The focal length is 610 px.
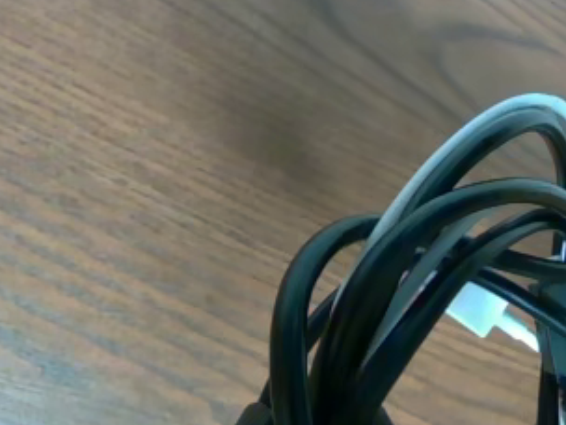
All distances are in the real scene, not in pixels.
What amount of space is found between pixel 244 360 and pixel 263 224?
69 millimetres

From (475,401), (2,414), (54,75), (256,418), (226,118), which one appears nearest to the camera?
(256,418)

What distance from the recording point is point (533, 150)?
1.230 ft

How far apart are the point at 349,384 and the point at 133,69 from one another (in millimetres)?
250

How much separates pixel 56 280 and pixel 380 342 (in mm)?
222

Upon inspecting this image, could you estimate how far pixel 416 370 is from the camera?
32.8 cm

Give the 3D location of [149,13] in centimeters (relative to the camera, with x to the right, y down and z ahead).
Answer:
(-6.7, -10.0, 31.1)

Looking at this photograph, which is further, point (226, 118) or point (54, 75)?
point (226, 118)

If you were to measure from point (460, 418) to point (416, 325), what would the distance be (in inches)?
10.66

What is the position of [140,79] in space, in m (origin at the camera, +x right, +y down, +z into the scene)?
(-0.070, -0.066, 0.305)

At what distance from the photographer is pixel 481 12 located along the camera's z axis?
0.377 meters

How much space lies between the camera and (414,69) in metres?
0.355

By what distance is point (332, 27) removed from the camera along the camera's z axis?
34.3 cm

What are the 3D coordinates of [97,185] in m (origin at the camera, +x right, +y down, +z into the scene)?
(-0.087, -0.013, 0.292)

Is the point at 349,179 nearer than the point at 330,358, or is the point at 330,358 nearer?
the point at 330,358

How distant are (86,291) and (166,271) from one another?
1.47 inches

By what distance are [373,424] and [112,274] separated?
0.224 meters

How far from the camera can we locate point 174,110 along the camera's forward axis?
0.308 m

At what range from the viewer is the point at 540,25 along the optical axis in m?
0.391

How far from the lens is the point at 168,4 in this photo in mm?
314

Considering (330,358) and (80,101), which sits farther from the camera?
(80,101)

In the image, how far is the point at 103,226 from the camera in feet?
0.949

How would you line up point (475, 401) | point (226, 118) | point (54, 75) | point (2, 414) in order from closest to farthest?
1. point (2, 414)
2. point (54, 75)
3. point (226, 118)
4. point (475, 401)
